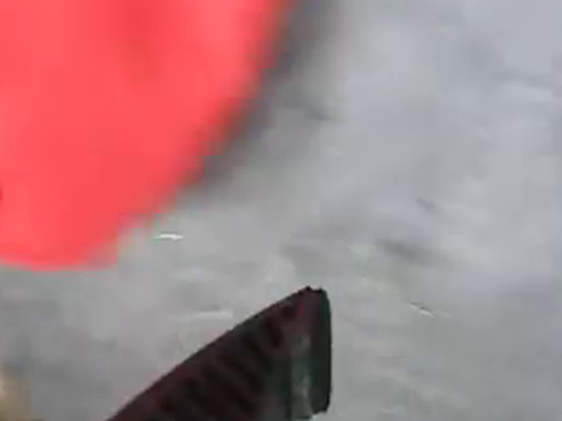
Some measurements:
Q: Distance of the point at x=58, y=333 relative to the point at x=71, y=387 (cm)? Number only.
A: 2.1
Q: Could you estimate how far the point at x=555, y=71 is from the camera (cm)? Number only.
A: 16.3
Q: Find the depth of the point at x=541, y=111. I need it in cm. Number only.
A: 16.9
